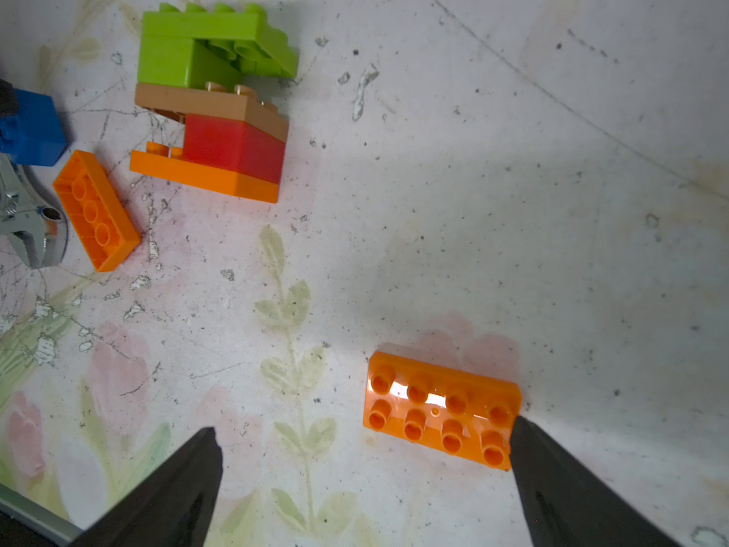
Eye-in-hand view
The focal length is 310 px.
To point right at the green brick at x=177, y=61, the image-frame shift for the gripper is up.
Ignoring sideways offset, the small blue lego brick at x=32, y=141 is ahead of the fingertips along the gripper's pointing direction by 139 mm.
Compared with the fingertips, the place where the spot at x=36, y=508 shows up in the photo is lower.
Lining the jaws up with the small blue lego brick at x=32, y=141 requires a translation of 209 mm to the left and 68 mm up.
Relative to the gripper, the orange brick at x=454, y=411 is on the right.
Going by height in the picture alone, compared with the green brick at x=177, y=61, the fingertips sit lower.
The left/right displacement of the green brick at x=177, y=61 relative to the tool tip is 82 mm to the left.
